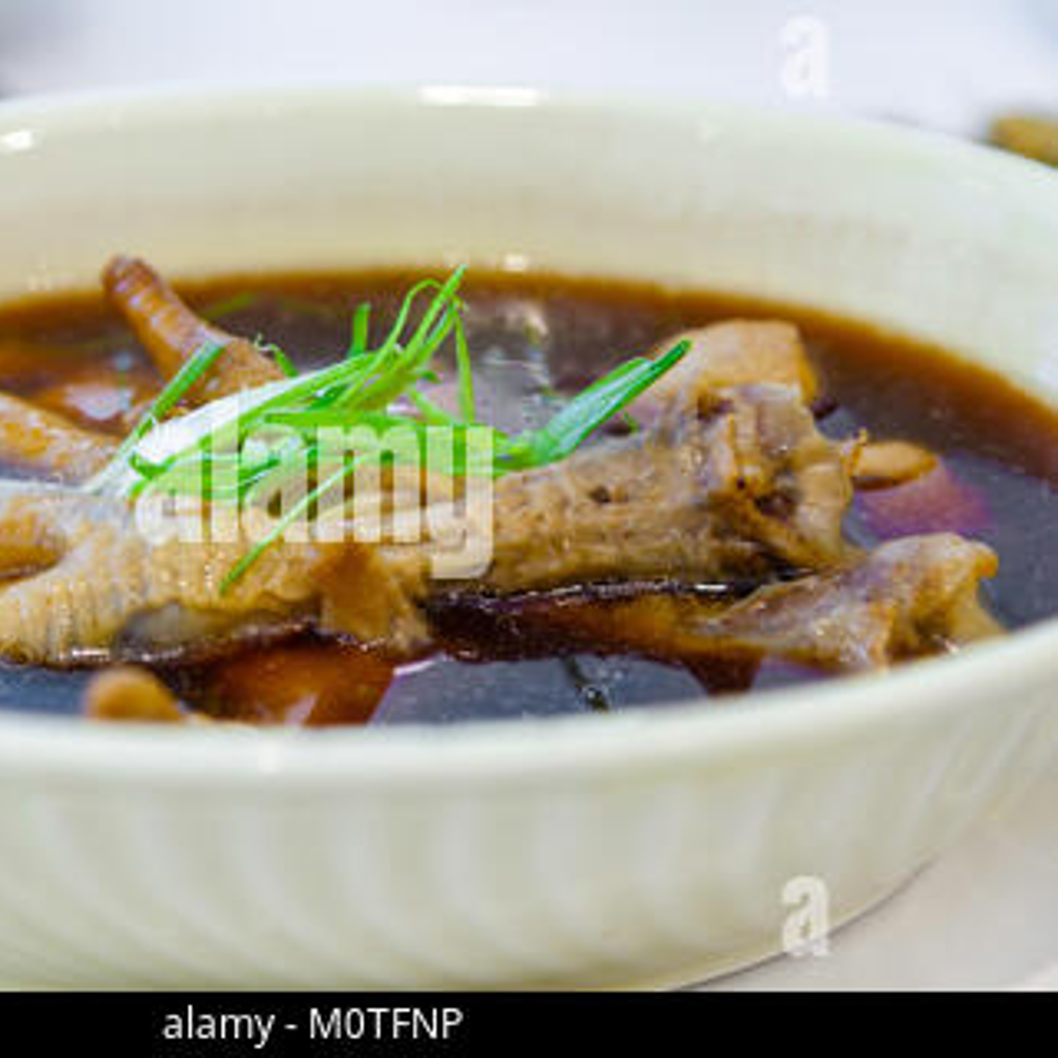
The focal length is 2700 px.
Prompt: Roughly how long would you say the green onion garnish is? In millimetres, please.
Response: 70 mm

Prompt: How far back from the lens is the green onion garnish? In millimetres, please.
Response: 315 mm

